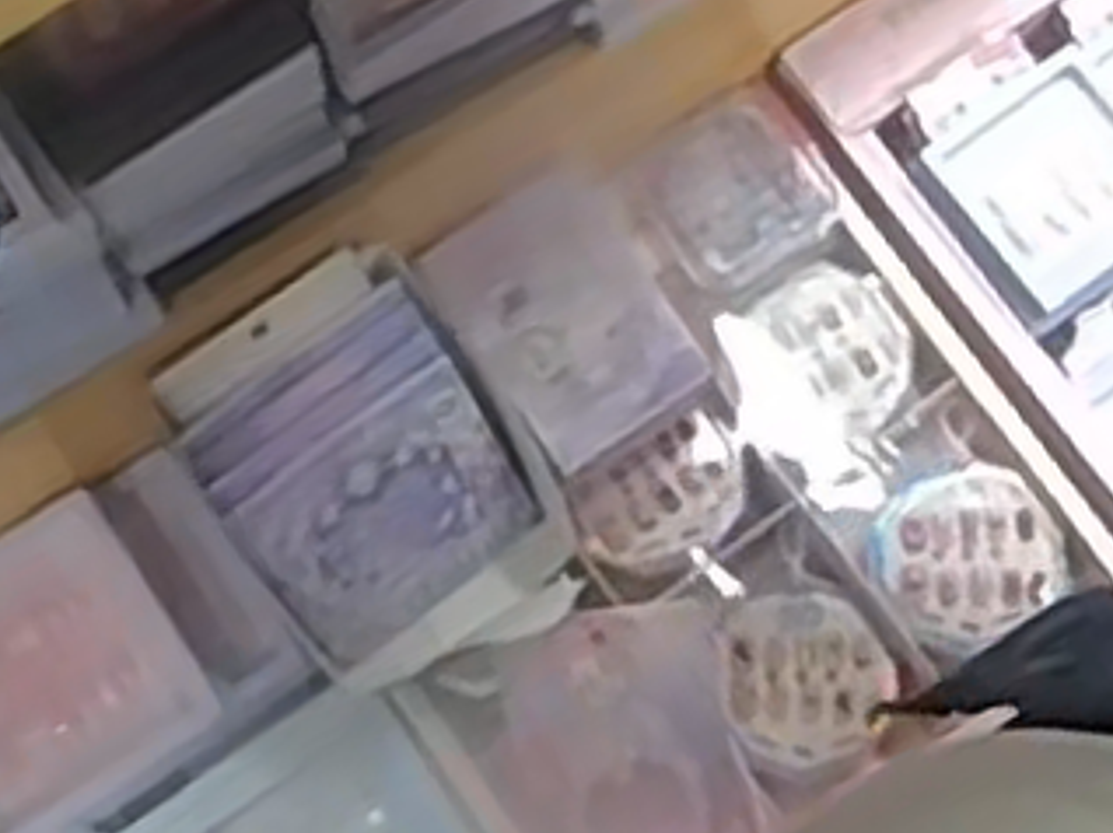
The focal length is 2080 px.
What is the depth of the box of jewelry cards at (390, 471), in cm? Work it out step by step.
Opposite edges: (287, 285), (523, 634)
Real span ≈ 17.2 cm
Apparent span = sqrt((523 - 287)^2 + (634 - 285)^2) = 421 px
Depth = focal length * real span / apparent span = 2080 * 17.2 / 421 = 85.0 cm
